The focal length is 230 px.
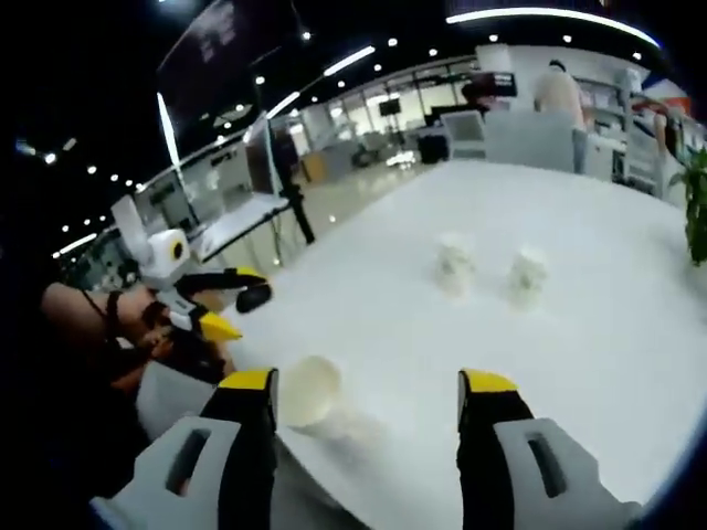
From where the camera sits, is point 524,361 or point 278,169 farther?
point 278,169

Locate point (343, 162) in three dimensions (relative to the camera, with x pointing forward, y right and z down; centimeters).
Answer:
(470.0, -49.3, -229.5)

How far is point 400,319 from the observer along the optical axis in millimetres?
347

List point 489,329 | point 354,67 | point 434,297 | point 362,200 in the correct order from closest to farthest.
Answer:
point 489,329 → point 434,297 → point 362,200 → point 354,67

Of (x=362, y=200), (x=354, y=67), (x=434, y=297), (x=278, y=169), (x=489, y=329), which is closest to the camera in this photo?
(x=489, y=329)

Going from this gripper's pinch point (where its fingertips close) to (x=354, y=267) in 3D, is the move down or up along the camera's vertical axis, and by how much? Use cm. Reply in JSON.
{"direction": "up", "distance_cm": 5.8}

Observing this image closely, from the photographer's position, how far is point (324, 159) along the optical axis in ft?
15.090

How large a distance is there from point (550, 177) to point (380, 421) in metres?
0.984

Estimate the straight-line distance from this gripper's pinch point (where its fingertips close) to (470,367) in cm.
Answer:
18.0

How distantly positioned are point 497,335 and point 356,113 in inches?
223.66

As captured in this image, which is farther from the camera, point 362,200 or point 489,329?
point 362,200

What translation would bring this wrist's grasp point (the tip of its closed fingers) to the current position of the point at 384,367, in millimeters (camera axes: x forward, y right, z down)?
(159, 14, 73)

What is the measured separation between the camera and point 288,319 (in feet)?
1.378

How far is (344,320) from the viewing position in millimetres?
379

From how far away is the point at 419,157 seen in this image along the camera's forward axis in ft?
14.063

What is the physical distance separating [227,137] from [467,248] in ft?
19.308

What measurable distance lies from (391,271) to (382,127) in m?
5.188

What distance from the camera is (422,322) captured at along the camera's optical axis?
12.98 inches

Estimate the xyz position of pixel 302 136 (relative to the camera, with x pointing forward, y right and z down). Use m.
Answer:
(4.590, -1.449, -3.018)

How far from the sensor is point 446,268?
1.119 ft

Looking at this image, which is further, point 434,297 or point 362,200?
point 362,200

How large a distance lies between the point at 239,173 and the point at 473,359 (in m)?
5.791

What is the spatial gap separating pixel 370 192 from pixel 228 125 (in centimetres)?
388.0

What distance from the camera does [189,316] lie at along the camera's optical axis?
20.8cm

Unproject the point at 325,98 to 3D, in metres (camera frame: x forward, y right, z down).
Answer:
(4.364, -0.944, -3.971)

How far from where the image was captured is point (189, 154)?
146.97 inches

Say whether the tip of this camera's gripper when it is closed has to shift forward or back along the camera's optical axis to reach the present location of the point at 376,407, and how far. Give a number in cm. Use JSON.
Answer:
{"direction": "forward", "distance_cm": 11.4}
